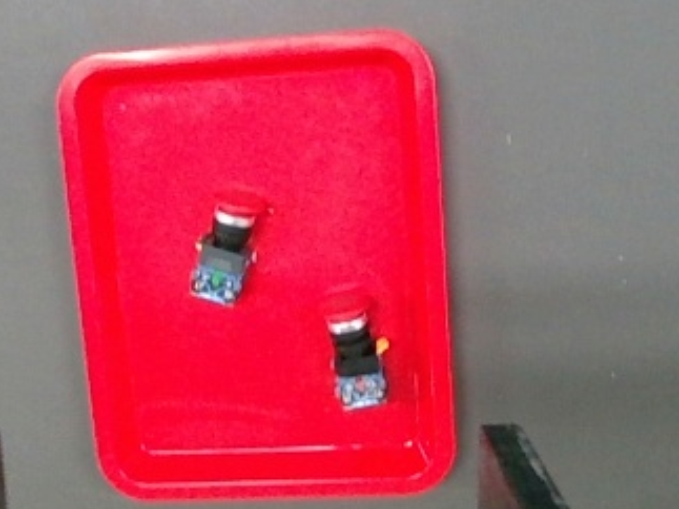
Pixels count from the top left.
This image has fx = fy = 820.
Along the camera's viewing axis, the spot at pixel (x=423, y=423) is 618 mm out.
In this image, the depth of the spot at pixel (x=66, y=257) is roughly 612 mm.
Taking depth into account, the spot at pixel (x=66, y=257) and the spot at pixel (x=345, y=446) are 256 mm apart.
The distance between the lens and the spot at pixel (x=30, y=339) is 628 mm.
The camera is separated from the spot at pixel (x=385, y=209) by 591 mm.
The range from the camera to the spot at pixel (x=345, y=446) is 633 mm.
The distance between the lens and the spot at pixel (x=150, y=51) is 560 mm.
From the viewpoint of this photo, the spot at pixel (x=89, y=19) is 570 mm away.
